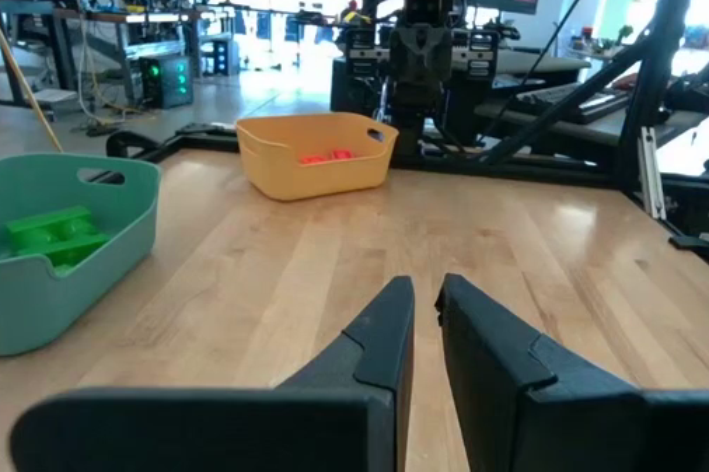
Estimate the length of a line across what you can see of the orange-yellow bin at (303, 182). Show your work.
Actual span ≈ 19.5 cm
Edges: (243, 160), (391, 151)
Apparent span = sqrt((391 - 243)^2 + (160 - 151)^2) = 148 px
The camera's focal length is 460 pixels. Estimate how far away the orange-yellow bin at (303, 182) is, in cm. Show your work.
Depth = focal length * actual span / apparent span = 460 * 19.5 / 148 = 60.6 cm
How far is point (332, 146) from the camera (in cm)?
71.5
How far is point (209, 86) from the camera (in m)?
5.003
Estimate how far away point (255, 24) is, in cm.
471.4
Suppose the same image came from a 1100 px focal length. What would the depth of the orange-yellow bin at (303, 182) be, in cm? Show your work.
Depth = focal length * actual span / apparent span = 1100 * 19.5 / 148 = 144.9 cm
